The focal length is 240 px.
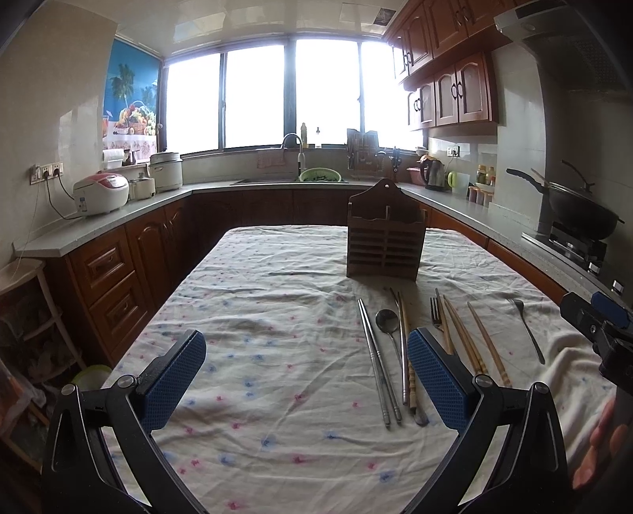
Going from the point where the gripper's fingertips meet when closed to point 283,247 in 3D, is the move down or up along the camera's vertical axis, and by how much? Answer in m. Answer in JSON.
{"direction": "up", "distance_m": 0.064}

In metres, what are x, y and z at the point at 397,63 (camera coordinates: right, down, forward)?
(0.795, -1.669, 1.470)

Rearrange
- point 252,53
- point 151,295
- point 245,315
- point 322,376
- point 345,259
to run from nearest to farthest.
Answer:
point 322,376
point 245,315
point 345,259
point 151,295
point 252,53

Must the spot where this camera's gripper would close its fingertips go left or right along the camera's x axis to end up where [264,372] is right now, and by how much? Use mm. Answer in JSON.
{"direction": "left", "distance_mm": 44}

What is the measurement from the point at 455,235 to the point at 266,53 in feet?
7.70

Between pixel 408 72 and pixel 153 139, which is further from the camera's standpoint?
pixel 153 139

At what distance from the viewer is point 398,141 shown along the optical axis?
202.5cm

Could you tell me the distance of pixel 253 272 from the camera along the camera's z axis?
480 millimetres

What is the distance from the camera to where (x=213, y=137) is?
205.8cm

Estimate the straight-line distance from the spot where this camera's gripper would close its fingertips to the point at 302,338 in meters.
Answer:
0.18

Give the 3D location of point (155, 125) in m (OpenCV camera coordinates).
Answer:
(-1.496, -1.347, 1.848)

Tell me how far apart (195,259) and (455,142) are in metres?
2.21

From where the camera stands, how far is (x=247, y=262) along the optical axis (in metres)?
0.53

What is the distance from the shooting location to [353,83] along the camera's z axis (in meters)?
1.84

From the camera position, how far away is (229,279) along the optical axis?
45.0cm

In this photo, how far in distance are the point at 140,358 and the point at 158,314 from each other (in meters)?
0.10

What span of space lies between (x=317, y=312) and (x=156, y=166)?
1.72 m

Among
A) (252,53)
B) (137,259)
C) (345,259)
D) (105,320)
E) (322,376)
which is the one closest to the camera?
(322,376)

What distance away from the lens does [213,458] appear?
0.480ft

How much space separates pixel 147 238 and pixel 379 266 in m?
1.15

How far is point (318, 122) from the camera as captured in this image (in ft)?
6.57

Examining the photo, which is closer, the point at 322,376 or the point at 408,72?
the point at 322,376

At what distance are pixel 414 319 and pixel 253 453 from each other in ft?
0.93

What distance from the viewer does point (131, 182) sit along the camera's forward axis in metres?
1.20

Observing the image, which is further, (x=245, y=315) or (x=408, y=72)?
(x=408, y=72)

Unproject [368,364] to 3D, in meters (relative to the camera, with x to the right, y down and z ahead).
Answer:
(0.074, 0.122, 0.260)

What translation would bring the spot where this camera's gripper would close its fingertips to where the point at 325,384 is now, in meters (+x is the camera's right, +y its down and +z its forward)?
(0.023, 0.098, 0.105)
